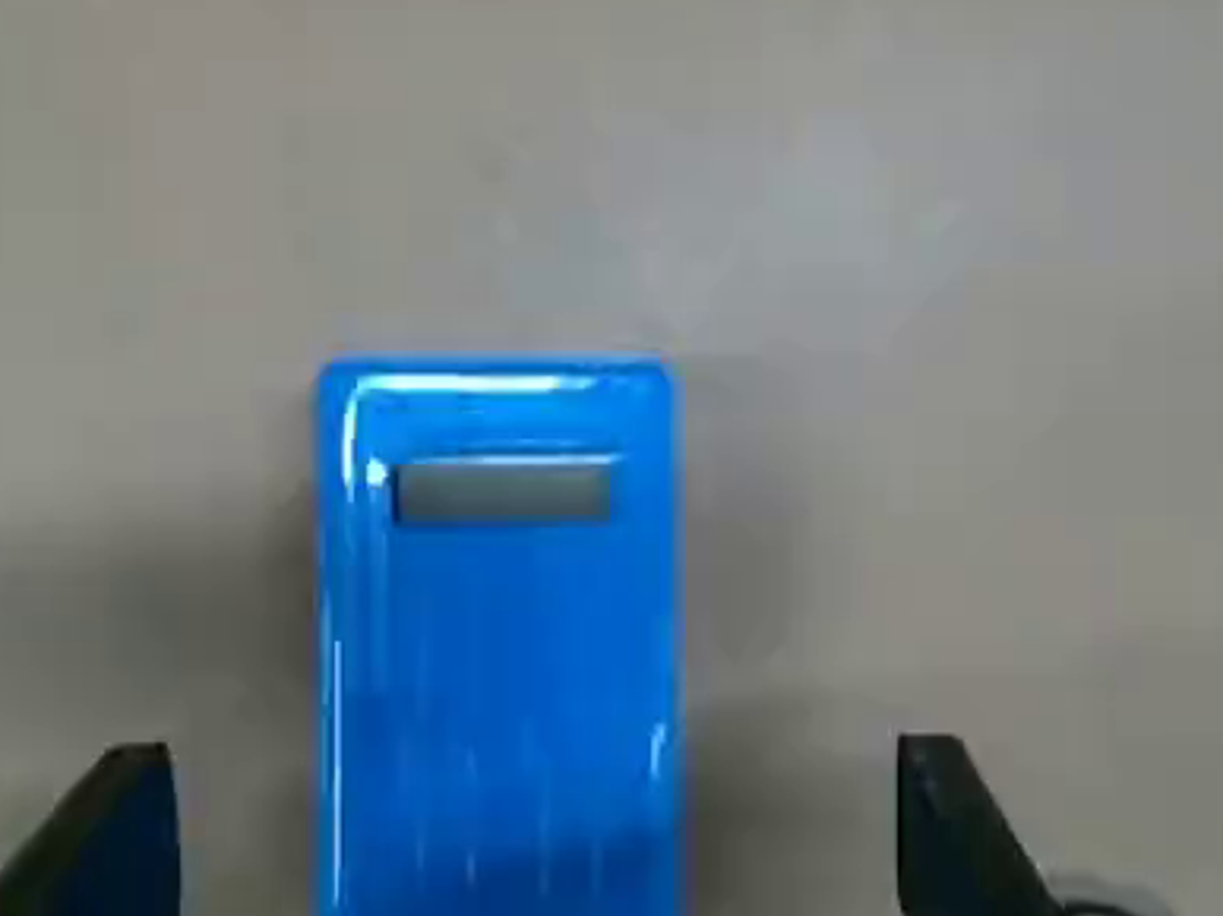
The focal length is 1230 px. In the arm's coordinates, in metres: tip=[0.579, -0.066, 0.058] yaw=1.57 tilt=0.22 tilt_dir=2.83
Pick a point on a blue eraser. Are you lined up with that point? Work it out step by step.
Blue eraser: at (500, 728)
Going straight down, the gripper lands at: (546, 721)
Gap right in the image: about -0.007 m
Gap up in the image: about 0.000 m
Image right, in the arm's axes = (cos(yaw), sin(yaw)) = (cos(1.57), sin(1.57)) = (0.001, 1.000)
Image up, in the arm's axes = (-sin(yaw), cos(yaw)) = (-1.000, 0.001)
Move = gap right * image right + gap up * image up = -0.007 * (0.001, 1.000) + 0.000 * (-1.000, 0.001) = (0.000, -0.007) m
Target = tip + move = (0.579, -0.066) + (0.000, -0.007) = (0.579, -0.073) m
Length of the move = sqrt(0.000^2 + (-0.007)^2) = 0.007 m
Lined up (within 0.02 m)? 0.007 < 0.02, so yes
